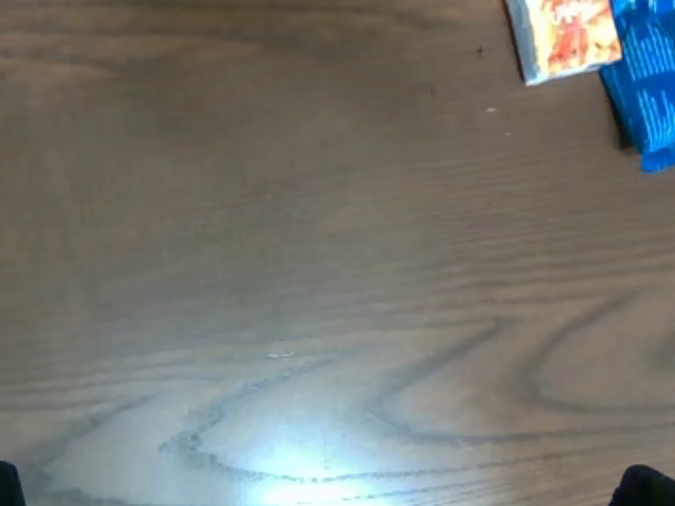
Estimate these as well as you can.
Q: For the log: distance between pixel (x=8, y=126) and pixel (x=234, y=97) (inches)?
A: Roughly 4.9 inches
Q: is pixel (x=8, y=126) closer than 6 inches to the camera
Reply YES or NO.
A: NO
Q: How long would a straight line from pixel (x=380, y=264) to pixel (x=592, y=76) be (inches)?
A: Roughly 7.2 inches
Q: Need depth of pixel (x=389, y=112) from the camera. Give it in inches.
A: Roughly 14.6 inches
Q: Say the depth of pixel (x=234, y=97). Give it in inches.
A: Roughly 13.9 inches
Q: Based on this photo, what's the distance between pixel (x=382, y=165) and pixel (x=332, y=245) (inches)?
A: Roughly 2.2 inches
